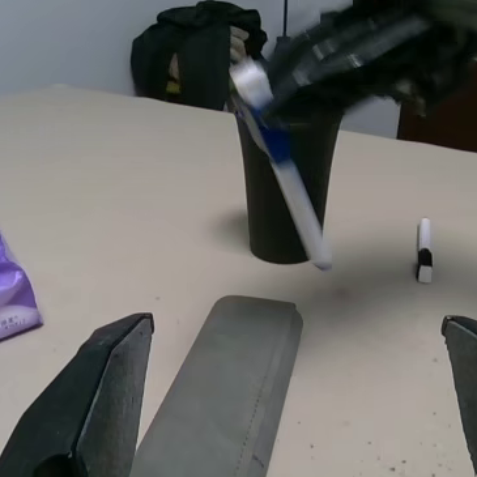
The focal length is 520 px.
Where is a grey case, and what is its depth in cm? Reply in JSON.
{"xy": [203, 455], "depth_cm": 21.9}
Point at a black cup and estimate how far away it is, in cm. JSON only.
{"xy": [272, 235], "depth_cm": 40.1}
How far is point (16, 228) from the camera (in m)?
0.48
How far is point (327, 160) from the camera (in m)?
0.38
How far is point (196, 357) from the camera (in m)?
0.28
